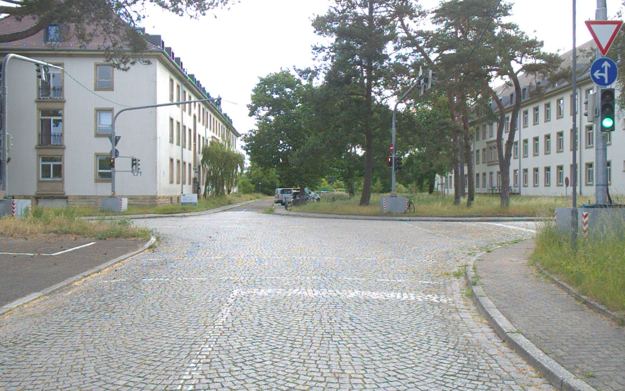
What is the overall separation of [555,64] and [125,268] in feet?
91.4

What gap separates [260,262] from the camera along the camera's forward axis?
1145cm

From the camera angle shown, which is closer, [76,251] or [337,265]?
[337,265]

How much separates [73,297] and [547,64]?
2931 cm

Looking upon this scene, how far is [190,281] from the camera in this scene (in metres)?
9.21

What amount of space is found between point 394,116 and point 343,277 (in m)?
27.9

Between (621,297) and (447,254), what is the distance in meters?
7.21

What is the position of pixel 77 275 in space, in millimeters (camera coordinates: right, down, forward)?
(-4310, 1393, 10121)

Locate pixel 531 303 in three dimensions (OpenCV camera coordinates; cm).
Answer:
(288, 135, 726)

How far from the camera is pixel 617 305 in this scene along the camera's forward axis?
6.57m

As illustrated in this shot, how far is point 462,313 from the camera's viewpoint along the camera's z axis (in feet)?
24.0

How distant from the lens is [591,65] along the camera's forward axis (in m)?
11.7

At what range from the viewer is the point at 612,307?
6633 millimetres

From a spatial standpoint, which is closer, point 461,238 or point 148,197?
point 461,238

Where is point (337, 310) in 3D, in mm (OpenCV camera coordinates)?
(317, 1376, 6954)

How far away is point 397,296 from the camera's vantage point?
8.27 m

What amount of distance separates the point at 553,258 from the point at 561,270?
0.69 meters

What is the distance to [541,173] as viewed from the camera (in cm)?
6444

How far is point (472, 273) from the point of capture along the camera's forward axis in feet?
33.0

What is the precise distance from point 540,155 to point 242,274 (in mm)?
61490

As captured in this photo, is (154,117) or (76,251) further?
(154,117)

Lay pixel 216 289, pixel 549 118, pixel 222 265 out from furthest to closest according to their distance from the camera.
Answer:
pixel 549 118 → pixel 222 265 → pixel 216 289

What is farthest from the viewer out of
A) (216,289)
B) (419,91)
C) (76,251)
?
(419,91)
